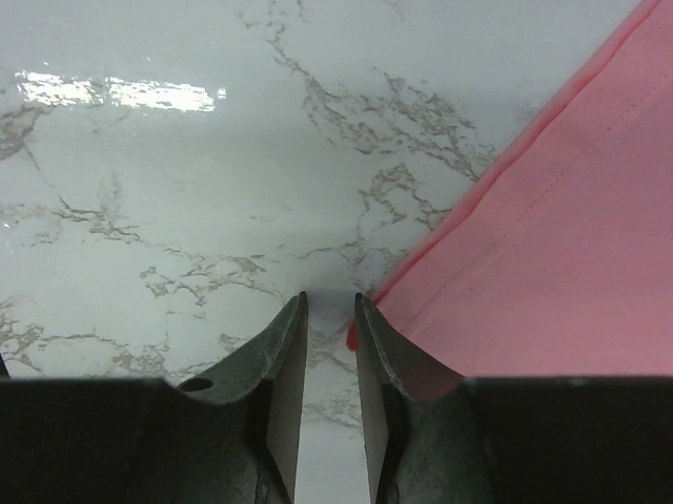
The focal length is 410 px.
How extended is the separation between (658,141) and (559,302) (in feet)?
0.218

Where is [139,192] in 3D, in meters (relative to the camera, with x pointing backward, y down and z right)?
(-0.126, -0.019, -0.060)

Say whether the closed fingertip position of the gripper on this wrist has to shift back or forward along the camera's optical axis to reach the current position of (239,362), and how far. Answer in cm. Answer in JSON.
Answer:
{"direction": "back", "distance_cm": 6.0}

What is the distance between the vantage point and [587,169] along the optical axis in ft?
0.445

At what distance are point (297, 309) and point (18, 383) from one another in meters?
0.100

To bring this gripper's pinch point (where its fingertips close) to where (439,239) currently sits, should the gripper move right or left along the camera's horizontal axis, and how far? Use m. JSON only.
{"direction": "right", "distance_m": 0.039}

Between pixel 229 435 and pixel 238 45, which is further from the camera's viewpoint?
pixel 238 45

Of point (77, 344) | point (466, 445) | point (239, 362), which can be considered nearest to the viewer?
point (466, 445)

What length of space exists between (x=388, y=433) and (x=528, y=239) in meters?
0.105

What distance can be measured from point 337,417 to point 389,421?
127 millimetres

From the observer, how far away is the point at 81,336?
0.151 metres

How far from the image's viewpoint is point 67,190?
0.406 ft

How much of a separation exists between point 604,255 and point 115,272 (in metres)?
0.178

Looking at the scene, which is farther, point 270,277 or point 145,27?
point 270,277

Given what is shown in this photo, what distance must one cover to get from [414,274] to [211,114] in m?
0.087

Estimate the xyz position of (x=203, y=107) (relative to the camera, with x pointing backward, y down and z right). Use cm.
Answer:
(-11.6, -4.1, -3.7)

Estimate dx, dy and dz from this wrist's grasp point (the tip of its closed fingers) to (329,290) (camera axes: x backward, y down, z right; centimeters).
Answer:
(-0.2, -0.7, 0.0)

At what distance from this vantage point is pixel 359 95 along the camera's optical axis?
0.386 ft

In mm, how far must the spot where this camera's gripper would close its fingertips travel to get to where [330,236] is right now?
28

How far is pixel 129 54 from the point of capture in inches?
4.23

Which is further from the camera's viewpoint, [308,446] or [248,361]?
[308,446]

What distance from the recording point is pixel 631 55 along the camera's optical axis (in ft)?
0.388

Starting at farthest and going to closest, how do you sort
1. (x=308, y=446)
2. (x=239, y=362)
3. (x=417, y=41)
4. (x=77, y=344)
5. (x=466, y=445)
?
(x=308, y=446), (x=77, y=344), (x=417, y=41), (x=239, y=362), (x=466, y=445)

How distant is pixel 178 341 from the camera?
0.157 meters

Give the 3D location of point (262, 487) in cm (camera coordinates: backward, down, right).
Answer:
(-7.2, 4.2, -1.3)

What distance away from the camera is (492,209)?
0.459 feet

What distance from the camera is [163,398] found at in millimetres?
38
